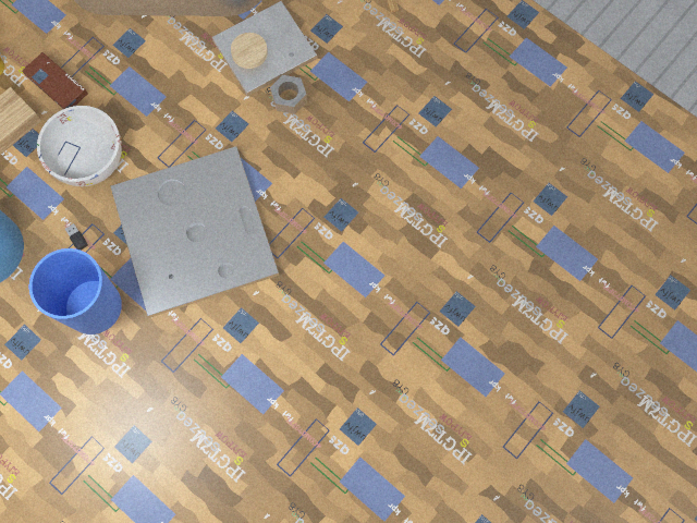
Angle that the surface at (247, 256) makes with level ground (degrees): 0°
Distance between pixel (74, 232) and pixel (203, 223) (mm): 149 millimeters
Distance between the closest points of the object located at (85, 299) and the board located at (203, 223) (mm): 24 millimeters
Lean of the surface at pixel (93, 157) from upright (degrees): 90°
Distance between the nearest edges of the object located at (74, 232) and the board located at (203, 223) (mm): 43 millimeters
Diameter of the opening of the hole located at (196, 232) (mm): 24 millimeters
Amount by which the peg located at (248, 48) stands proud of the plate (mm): 10 millimeters
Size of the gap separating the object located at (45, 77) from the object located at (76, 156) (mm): 19 millimeters
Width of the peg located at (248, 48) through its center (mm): 44 millimeters
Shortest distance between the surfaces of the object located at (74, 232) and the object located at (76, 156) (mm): 43 millimeters
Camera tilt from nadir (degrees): 16°
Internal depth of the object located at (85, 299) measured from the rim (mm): 100 millimeters
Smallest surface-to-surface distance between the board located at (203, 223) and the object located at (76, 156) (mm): 10 millimeters
